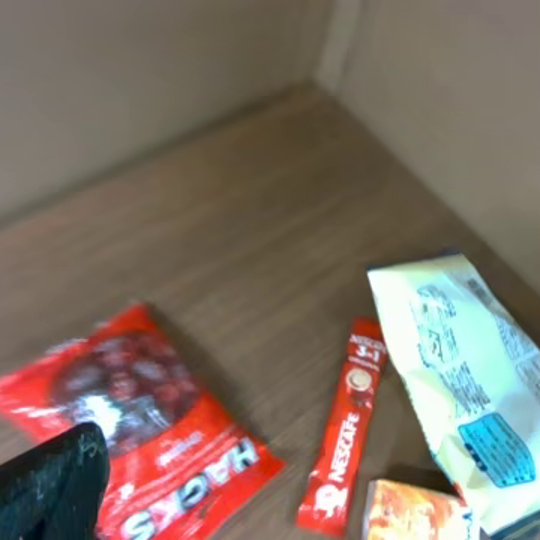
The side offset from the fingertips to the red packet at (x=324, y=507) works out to 0.5in left.
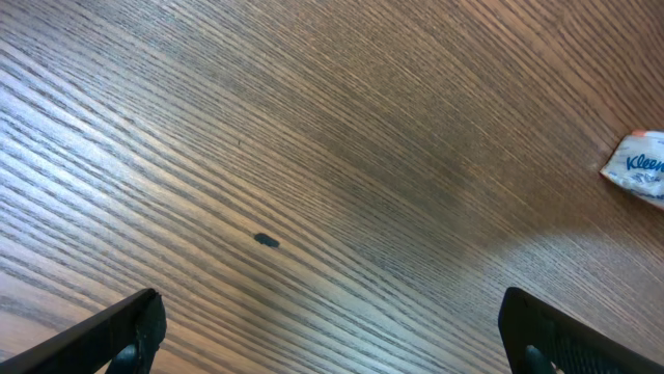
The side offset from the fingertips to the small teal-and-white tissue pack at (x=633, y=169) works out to 5.9in right.
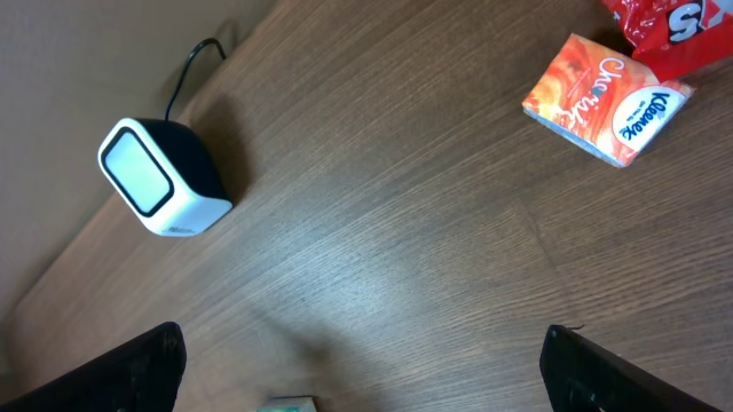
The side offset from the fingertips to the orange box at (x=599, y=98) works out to 5.4in right.
